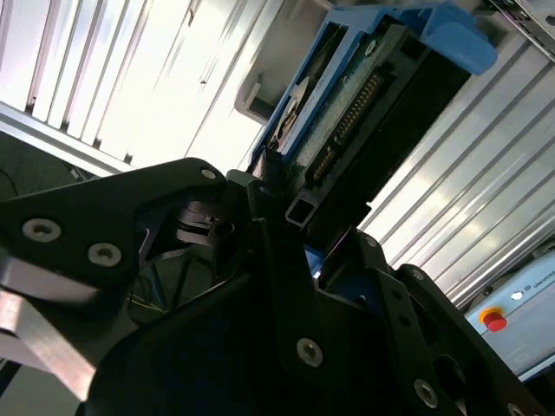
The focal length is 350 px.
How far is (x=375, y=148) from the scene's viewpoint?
111 millimetres

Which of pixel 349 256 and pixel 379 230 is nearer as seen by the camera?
pixel 349 256

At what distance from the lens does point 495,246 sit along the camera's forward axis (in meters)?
0.51

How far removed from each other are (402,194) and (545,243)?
0.24m

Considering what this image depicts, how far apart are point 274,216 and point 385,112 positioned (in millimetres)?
47

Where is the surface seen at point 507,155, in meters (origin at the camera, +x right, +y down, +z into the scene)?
(0.294, -0.063, 0.431)

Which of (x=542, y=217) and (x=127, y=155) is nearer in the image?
(x=127, y=155)

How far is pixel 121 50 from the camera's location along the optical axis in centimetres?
36.4

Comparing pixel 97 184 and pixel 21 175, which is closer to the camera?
pixel 97 184

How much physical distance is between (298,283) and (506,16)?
1.220 ft

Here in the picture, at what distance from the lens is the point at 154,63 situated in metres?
0.37

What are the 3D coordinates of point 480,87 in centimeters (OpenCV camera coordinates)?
(23.4, -13.4, 38.8)

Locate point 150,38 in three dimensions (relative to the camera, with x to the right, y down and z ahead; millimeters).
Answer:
(-132, -175, 358)

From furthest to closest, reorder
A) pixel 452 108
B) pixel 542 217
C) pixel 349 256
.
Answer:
pixel 542 217 > pixel 452 108 > pixel 349 256

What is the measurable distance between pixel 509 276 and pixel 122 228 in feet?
1.91

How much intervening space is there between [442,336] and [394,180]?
370 mm

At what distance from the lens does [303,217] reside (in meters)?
0.12

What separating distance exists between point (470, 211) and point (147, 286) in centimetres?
144.9

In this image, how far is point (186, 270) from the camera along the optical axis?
1.53m

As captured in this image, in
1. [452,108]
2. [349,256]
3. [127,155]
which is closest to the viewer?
[349,256]

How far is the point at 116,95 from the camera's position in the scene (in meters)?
0.39

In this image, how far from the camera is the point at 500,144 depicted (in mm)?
424

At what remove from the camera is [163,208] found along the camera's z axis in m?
0.10
